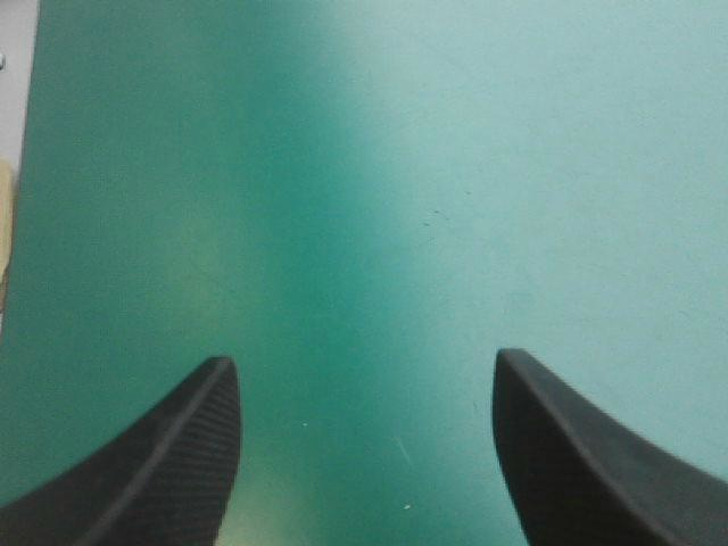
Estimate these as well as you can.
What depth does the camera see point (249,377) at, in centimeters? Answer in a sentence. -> From the viewpoint of this photo, point (249,377) is 40.0 cm away.
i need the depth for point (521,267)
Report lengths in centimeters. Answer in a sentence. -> Point (521,267) lies at roughly 38.8 cm from the camera.
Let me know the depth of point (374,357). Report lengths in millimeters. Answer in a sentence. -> The z-distance from the camera to point (374,357) is 385 mm.
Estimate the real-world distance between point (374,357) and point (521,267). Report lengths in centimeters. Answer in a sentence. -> The distance of point (374,357) from point (521,267) is about 11.8 cm.
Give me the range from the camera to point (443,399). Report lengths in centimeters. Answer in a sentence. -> Point (443,399) is at a depth of 36.3 cm.
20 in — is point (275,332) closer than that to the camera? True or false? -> True.
